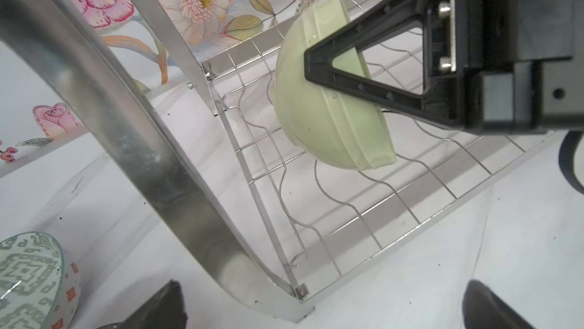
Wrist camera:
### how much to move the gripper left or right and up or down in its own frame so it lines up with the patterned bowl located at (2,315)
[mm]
Left by 306 mm, down by 178 mm.

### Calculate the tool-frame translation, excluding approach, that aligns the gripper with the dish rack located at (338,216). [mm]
Right by 17 mm, down by 112 mm.

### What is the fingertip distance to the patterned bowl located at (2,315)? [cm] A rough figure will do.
Approximately 37 cm.

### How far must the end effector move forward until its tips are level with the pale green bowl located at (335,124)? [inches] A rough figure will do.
Approximately 3 in.

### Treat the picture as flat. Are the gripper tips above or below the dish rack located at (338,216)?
Below.

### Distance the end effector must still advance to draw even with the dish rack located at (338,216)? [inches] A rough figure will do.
Approximately 7 in.

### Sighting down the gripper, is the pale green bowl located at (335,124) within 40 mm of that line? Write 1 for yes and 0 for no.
1

